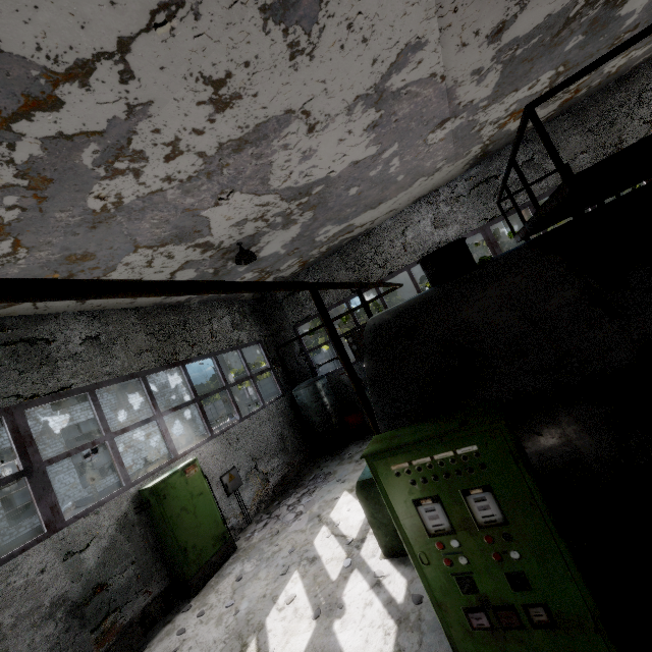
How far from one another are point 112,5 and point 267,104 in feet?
6.54

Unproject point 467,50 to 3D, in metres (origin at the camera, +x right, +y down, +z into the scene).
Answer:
(2.23, -4.35, 5.15)

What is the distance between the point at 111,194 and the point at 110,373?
15.9 feet

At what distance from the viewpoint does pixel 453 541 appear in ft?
9.59

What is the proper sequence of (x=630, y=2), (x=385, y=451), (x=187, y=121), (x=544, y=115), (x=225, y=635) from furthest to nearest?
(x=544, y=115)
(x=630, y=2)
(x=225, y=635)
(x=187, y=121)
(x=385, y=451)

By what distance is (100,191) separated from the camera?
4.58 m

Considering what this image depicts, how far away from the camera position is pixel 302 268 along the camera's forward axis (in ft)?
42.4

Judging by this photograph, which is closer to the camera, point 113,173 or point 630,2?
point 113,173

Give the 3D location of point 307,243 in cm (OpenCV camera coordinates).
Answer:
(-60, -263, 1046)

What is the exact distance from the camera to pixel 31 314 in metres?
6.99

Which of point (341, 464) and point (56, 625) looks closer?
point (56, 625)

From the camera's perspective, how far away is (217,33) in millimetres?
3293

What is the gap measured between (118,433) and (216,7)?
7958 millimetres

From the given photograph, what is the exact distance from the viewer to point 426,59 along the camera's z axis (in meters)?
4.95

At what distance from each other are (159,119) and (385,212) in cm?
815

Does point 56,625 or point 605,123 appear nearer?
point 56,625

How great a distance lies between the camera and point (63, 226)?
4.93 meters

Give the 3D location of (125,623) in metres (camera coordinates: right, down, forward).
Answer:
(-3.79, 5.64, 6.17)

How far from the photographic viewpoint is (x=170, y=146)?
4379 mm

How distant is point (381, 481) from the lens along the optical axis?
3.14 metres

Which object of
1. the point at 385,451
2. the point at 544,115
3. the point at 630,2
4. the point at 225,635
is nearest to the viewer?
the point at 385,451

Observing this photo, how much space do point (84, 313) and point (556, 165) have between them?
9.44 m

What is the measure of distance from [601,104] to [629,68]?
0.83 metres
